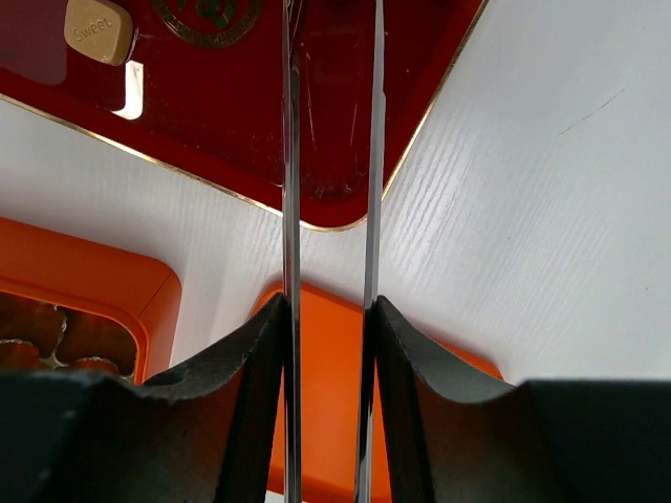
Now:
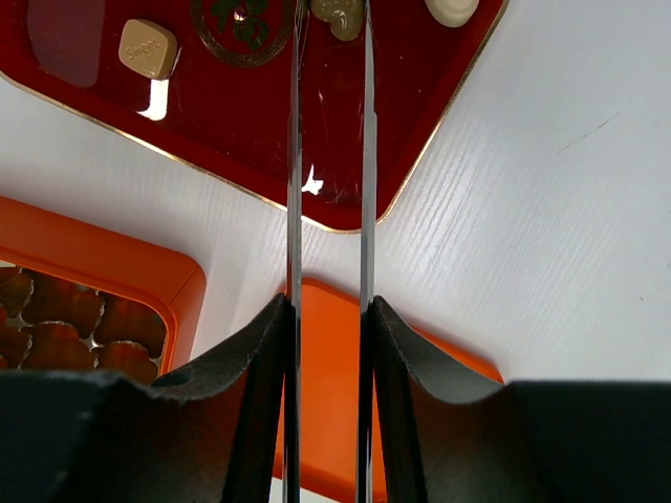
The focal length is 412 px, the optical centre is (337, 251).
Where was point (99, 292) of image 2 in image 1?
[57, 308]
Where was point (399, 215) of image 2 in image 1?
[389, 208]
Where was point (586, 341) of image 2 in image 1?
[589, 334]
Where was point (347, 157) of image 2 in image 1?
[330, 147]
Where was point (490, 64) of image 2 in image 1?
[484, 39]
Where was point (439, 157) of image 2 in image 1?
[431, 144]
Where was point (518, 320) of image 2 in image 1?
[518, 315]
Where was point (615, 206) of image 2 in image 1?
[620, 192]
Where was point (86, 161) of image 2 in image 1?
[38, 160]
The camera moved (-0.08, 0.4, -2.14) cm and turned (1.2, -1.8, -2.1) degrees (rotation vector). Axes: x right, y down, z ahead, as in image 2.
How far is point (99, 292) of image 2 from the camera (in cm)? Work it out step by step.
Match in image 1: (57, 308)
Lens distortion: small
Without the rotation = (57, 308) rotated by (-1.2, 1.8, 2.1) degrees = (73, 306)
Parallax in x = 73 - 99 = -26 px
Pixels from centre = 73 - 337 = -264 px
Depth = (focal length * move right - pixels from centre * move ahead) / parallax = (412 * (-0.08) - (-264) * (-2.14)) / (-26) = (-32.96 - 564.96) / (-26) = -597.92 / (-26) = 23.0 cm
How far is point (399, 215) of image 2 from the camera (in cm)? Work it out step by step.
Match in image 1: (389, 208)
Lens distortion: small
Without the rotation = (389, 208) rotated by (-1.2, 1.8, 2.1) degrees = (403, 219)
Parallax in x = 403 - 399 = 4 px, too small to triangulate
Estimated depth ≈ 25.8 cm
